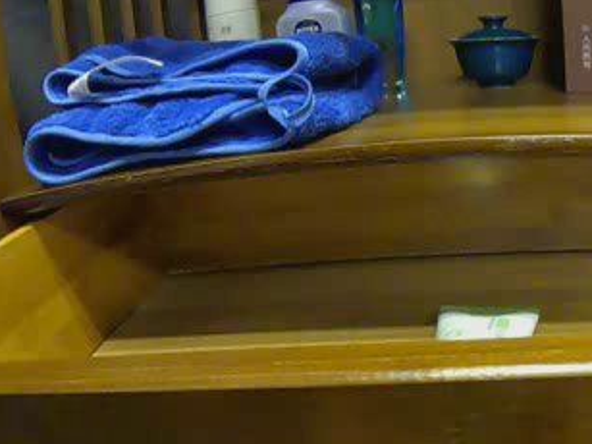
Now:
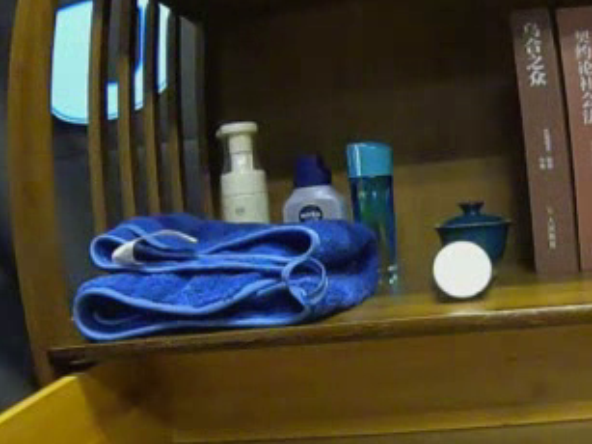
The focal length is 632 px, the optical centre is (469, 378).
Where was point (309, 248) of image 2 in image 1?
[295, 62]
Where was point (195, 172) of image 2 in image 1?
[178, 0]
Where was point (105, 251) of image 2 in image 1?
[59, 86]
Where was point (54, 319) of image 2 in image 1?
[7, 169]
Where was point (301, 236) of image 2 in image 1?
[287, 50]
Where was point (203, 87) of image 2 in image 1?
out of view
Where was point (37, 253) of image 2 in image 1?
out of view
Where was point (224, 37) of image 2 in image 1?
out of view
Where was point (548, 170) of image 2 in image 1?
out of view
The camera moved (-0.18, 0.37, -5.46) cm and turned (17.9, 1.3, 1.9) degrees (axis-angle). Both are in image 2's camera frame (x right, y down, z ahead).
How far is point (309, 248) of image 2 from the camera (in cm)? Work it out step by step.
In image 1: (295, 62)
Lens distortion: too large to triangulate
Depth ≈ 37.6 cm
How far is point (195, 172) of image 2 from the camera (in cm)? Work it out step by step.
In image 1: (178, 0)
Lens distortion: too large to triangulate
Depth ≈ 58.5 cm
